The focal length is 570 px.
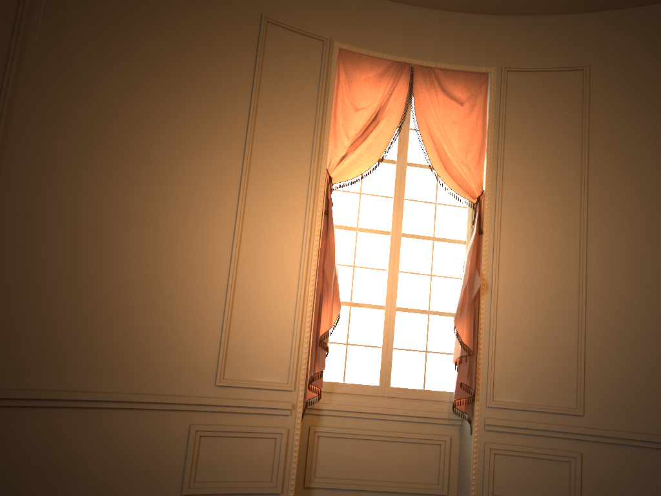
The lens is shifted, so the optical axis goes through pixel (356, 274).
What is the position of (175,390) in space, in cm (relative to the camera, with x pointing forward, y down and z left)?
(378, 76, 120)

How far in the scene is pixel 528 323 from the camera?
443 cm

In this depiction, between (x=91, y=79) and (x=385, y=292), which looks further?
(x=385, y=292)

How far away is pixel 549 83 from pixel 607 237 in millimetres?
1388

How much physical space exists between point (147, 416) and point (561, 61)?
165 inches

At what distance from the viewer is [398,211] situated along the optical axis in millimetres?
4779

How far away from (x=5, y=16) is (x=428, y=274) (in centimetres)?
332

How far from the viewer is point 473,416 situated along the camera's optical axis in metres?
4.37

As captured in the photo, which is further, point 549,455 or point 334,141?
point 334,141

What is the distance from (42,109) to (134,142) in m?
0.56

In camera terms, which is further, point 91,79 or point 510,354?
point 510,354

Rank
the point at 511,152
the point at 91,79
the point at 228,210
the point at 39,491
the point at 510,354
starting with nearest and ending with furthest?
1. the point at 39,491
2. the point at 91,79
3. the point at 228,210
4. the point at 510,354
5. the point at 511,152

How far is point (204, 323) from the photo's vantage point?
393 cm

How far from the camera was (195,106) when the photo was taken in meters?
4.04

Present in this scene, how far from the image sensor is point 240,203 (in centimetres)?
413

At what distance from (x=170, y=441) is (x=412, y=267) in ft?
7.45

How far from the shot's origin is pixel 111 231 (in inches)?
141

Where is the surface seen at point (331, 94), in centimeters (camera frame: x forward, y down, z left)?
(458, -144, 20)

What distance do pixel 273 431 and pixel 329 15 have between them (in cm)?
330

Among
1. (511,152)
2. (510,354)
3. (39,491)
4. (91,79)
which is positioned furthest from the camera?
(511,152)

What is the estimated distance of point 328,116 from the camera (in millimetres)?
4544

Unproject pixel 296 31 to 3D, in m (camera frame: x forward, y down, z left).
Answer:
(4.53, -1.92, 0.48)

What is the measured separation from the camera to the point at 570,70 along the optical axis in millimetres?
4723
